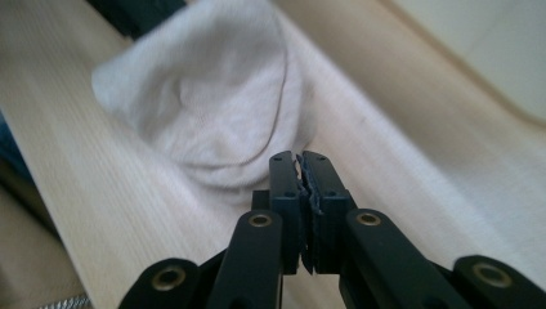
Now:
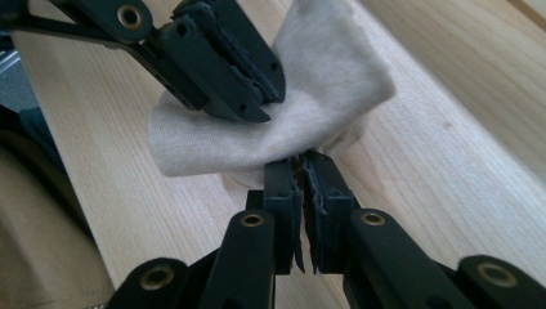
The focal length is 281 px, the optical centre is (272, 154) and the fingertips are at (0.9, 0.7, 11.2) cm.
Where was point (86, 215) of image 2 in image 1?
[53, 216]
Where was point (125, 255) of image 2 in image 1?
[90, 250]
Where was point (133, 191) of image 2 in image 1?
[98, 191]
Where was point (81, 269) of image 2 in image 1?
[50, 266]
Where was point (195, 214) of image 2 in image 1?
[156, 209]
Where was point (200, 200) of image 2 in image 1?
[159, 195]
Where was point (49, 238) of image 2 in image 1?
[17, 241]
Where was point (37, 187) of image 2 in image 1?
[4, 195]
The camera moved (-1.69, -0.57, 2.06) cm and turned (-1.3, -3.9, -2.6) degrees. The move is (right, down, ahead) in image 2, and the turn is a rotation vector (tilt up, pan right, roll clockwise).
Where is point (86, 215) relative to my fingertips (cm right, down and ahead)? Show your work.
Same point in image 1: (53, 216)
Lens distortion: small
Without the rotation = (53, 216) rotated by (1.3, 3.9, 2.6) degrees = (81, 197)
Disparity in y = 197 − 215 = -18 px
Pixels from centre = 197 − 154 = 43 px
Depth = (focal length × move down − pixels from centre × move ahead) / disparity = (281 × (-0.57) − 43 × 2.06) / (-18) = (-160.17 − 88.58) / (-18) = -248.75 / (-18) = 13.8 cm
Right of the camera = (x − centre x) × depth / focal length = (86 − 272) × 13.8 / 281 = -9.1 cm
Down from the camera = (y − centre y) × depth / focal length = (215 − 154) × 13.8 / 281 = 3.0 cm
Offset = (right, down, depth) − fingertips = (-9.1, 3.0, 13.8) − (0.9, 0.7, 11.2) = (-10.0, 2.3, 2.6) cm
Between the fingers? no
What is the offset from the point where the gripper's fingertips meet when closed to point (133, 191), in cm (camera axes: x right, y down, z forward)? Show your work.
Same point in image 1: (98, 191)
Lens distortion: small
Without the rotation = (98, 191) rotated by (1.3, 3.9, 2.6) degrees = (123, 176)
Disparity in y = 176 − 191 = -15 px
Pixels from centre = 176 − 154 = 22 px
Depth = (focal length × move down − pixels from centre × move ahead) / disparity = (281 × (-0.57) − 22 × 2.06) / (-15) = (-160.17 − 45.32) / (-15) = -205.49 / (-15) = 13.7 cm
Right of the camera = (x − centre x) × depth / focal length = (133 − 272) × 13.7 / 281 = -6.8 cm
Down from the camera = (y − centre y) × depth / focal length = (191 − 154) × 13.7 / 281 = 1.8 cm
Offset = (right, down, depth) − fingertips = (-6.8, 1.8, 13.7) − (0.9, 0.7, 11.2) = (-7.7, 1.1, 2.5) cm
Between the fingers? no
